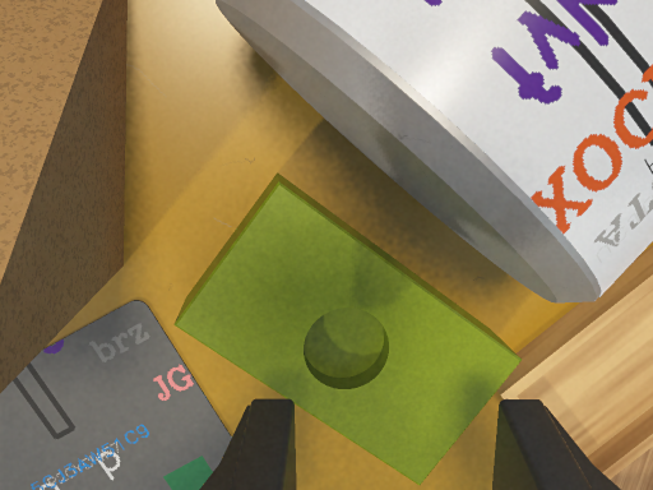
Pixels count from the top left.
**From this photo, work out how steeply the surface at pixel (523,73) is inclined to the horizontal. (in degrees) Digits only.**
4

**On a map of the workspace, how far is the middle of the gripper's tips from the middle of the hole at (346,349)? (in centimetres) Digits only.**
0.8

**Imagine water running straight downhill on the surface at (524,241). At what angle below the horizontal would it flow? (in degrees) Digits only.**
48

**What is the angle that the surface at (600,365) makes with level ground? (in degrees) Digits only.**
0

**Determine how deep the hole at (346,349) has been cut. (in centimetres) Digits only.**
0.7

